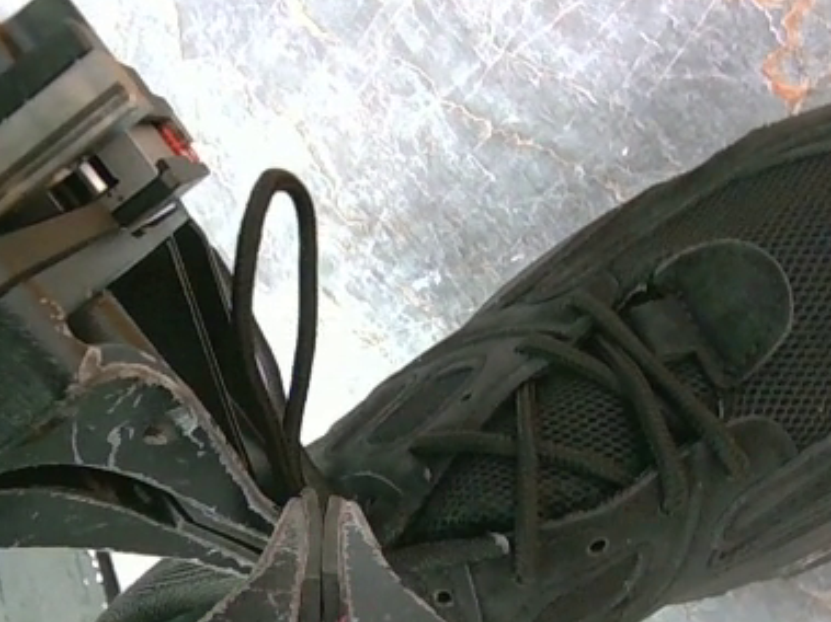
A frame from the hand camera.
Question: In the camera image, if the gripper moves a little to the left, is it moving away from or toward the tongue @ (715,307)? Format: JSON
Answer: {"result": "away from"}

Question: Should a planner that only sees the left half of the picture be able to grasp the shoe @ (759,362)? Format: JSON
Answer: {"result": "no"}

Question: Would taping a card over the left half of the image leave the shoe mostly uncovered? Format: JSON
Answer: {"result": "yes"}

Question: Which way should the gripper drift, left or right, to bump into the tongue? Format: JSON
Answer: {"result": "right"}

